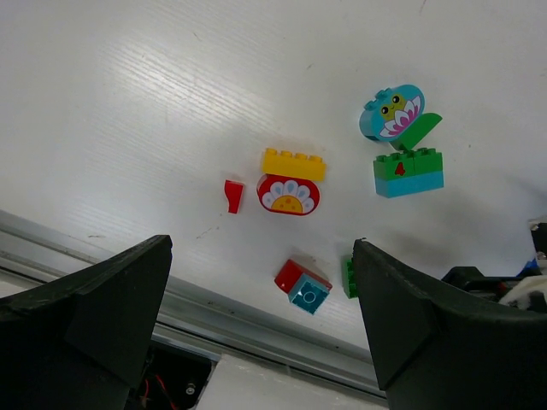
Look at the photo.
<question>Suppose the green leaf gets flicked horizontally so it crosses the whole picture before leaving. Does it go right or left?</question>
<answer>left</answer>
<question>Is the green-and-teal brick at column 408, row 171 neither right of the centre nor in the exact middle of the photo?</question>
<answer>no</answer>
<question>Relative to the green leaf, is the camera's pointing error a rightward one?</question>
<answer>no</answer>
